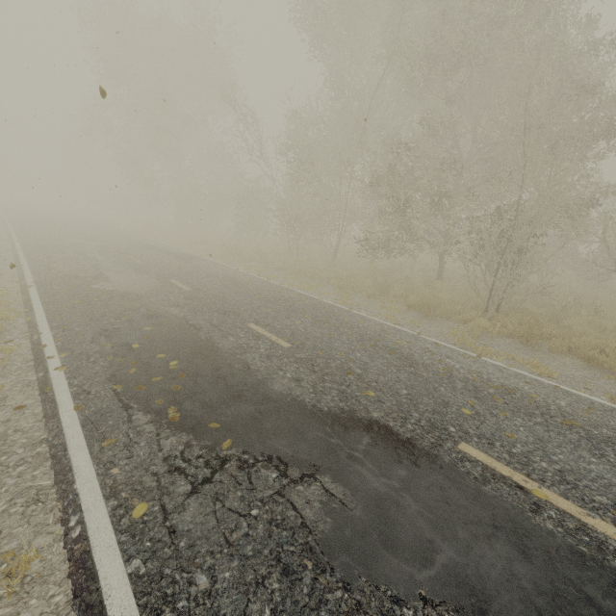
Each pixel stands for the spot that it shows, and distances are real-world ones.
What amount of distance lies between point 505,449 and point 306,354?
11.3ft

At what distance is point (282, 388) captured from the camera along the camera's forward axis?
191 inches

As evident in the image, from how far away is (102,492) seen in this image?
3018 mm

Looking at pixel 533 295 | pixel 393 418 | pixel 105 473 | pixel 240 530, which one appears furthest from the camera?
pixel 533 295

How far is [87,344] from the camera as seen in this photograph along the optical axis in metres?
5.87

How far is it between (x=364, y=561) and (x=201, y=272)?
1147 centimetres

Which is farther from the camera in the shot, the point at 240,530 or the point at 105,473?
the point at 105,473

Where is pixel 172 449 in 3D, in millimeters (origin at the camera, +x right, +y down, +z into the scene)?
(-1564, 1631, 3562)

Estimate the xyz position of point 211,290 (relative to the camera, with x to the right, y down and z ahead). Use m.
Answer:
(-3.13, -0.58, 9.98)

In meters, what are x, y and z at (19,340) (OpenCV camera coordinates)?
(-5.70, 0.64, 6.09)

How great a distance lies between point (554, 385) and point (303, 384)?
16.3 feet

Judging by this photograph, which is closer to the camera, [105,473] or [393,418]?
[105,473]

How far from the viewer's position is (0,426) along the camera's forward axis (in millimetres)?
3902

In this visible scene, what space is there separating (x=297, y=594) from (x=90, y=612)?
4.83 feet

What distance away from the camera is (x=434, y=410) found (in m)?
4.64

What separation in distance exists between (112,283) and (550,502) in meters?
11.3

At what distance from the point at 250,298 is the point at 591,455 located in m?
8.02

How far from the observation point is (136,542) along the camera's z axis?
260 cm

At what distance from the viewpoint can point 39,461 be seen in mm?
3432

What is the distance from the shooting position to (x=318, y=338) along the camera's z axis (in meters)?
6.94

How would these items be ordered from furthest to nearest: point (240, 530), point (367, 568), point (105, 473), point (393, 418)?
point (393, 418)
point (105, 473)
point (240, 530)
point (367, 568)

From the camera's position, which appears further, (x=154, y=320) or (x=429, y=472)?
(x=154, y=320)

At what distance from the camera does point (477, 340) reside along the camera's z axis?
8461 millimetres
